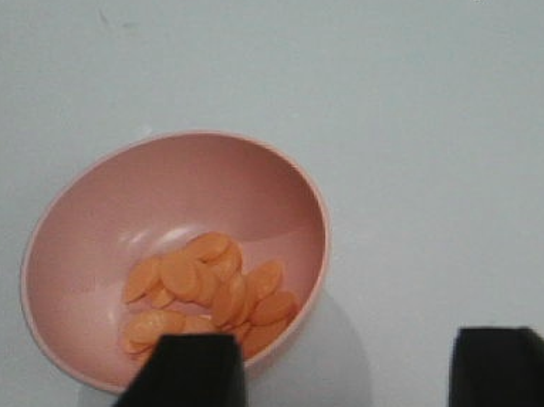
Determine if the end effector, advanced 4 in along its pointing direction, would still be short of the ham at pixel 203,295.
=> yes
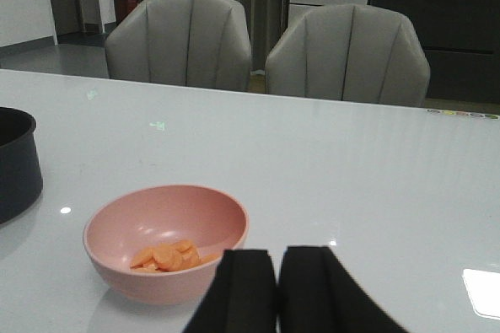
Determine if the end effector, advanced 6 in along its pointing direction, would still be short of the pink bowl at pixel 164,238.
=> yes
